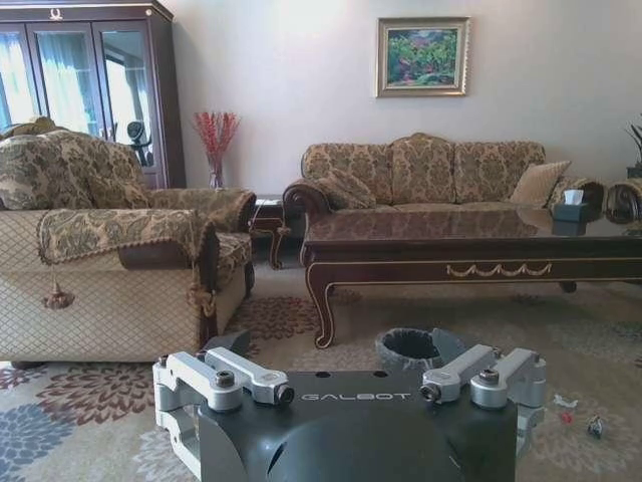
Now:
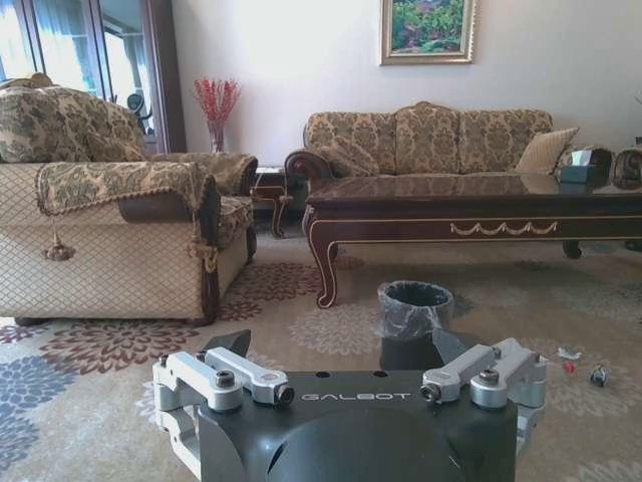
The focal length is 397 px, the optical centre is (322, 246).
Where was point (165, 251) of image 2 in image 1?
[164, 296]
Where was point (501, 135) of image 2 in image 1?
[495, 166]
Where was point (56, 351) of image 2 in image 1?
[53, 398]
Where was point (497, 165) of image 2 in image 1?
[492, 195]
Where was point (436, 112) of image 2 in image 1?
[432, 144]
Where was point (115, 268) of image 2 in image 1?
[114, 312]
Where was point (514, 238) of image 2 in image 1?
[509, 279]
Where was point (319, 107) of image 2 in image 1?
[317, 138]
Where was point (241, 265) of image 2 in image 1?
[239, 301]
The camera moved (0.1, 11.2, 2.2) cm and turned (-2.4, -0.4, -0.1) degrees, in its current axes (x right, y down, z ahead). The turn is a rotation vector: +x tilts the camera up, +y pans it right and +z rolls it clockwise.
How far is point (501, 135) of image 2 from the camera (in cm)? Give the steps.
Match in image 1: (495, 166)
Lens distortion: small
With the camera's turn undone = (495, 166) rotated by (2.4, 0.4, 0.1) degrees = (500, 149)
Parallax in y = 149 - 135 = 14 px
Pixels from centre = 149 - 246 = -97 px
Depth = (focal length * move down - pixels from centre * move ahead) / parallax = (397 * 11.2 - (-97) * 2.2) / 14 = (4446.4 - (-213.4)) / 14 = 4659.8 / 14 = 332.8 cm
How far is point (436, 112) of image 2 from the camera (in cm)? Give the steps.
Match in image 1: (432, 144)
Lens distortion: small
With the camera's turn undone = (432, 144) rotated by (2.4, 0.4, 0.1) degrees = (437, 126)
Parallax in y = 126 - 112 = 14 px
Pixels from centre = 126 - 246 = -120 px
Depth = (focal length * move down - pixels from centre * move ahead) / parallax = (397 * 11.2 - (-120) * 2.2) / 14 = (4446.4 - (-264)) / 14 = 4710.4 / 14 = 336.5 cm
